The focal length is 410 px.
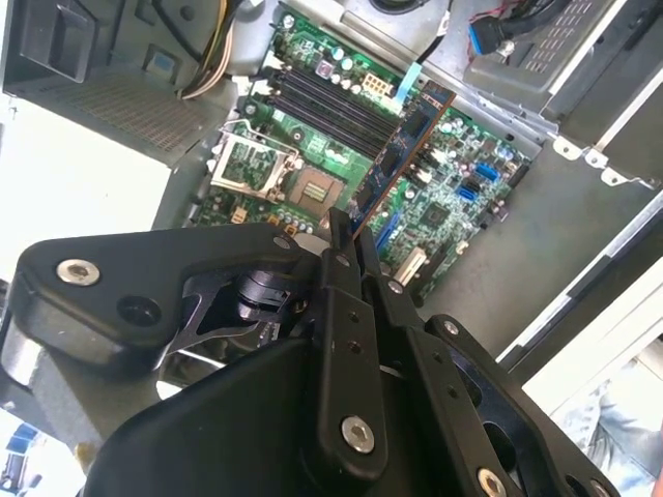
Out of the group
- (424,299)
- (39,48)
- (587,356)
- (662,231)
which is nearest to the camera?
(39,48)

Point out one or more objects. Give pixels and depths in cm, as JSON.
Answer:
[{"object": "green motherboard", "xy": [456, 206], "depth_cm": 38.3}, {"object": "ram", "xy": [400, 155], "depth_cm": 15.1}]

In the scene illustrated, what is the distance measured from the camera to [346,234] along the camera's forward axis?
150 millimetres

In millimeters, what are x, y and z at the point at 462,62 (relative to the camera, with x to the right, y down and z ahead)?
(109, -153, 337)

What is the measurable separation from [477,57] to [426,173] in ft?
0.325

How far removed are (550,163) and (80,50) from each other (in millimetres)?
342

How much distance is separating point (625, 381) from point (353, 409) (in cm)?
107.0

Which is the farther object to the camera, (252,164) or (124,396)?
(252,164)

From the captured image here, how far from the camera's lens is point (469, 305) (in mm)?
367

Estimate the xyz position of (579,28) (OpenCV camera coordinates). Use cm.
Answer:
(12.9, -11.3, 20.9)

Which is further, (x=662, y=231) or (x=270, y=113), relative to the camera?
(x=270, y=113)

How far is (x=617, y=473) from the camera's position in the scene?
962mm

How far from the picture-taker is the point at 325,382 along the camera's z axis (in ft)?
0.228

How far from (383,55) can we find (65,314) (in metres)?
0.325

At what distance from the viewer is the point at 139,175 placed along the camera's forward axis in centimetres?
21.6

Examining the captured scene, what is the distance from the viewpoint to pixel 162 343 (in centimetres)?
6.7

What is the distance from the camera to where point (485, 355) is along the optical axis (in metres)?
0.110

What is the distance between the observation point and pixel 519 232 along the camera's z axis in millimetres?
345
